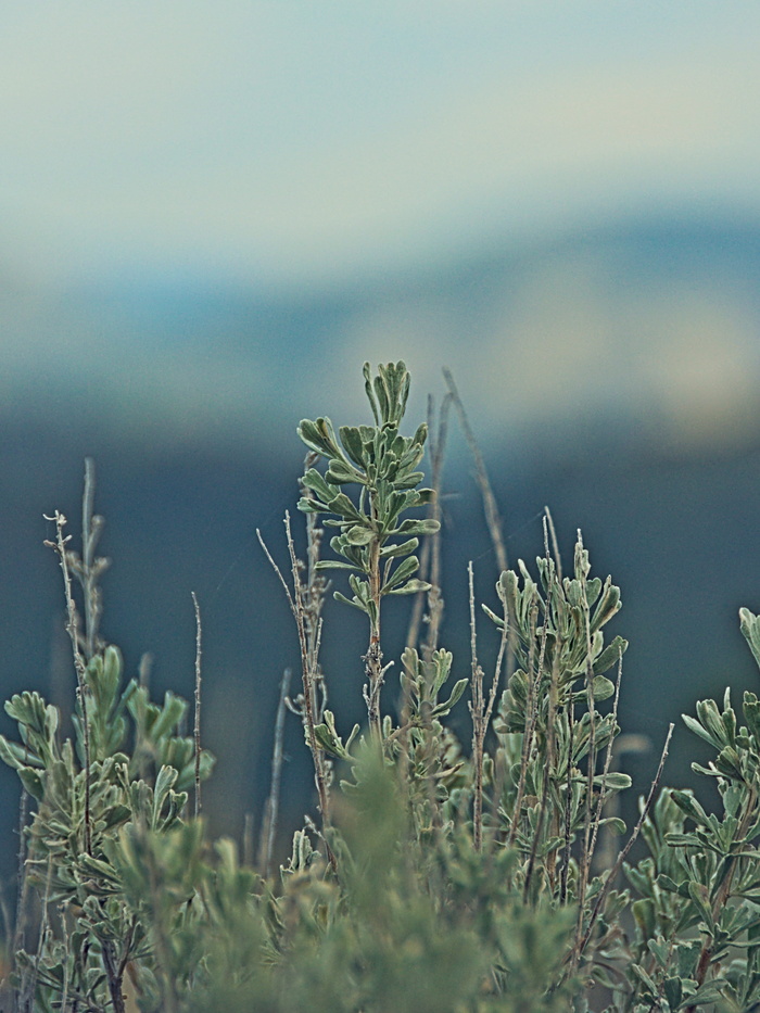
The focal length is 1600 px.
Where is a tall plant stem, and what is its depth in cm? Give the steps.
Location: (305, 676)
Opposite edges: (286, 510), (334, 869)
Span in pixels = sqrt((334 - 286)^2 + (869 - 510)^2) = 362 px
Physical span ≈ 18.1 cm
Distance from the camera = focal length * physical span / span in pixels = 1600 * 18.1 / 362 = 80.0 cm
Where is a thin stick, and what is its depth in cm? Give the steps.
Location: (591, 743)
Opposite edges: (578, 531), (581, 925)
Span in pixels = sqrt((581 - 578)^2 + (925 - 531)^2) = 394 px
Physical span ≈ 18.4 cm
Distance from the camera = focal length * physical span / span in pixels = 1600 * 18.4 / 394 = 74.7 cm
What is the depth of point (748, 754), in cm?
78.3
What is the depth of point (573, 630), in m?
0.790
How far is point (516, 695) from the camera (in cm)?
81.2
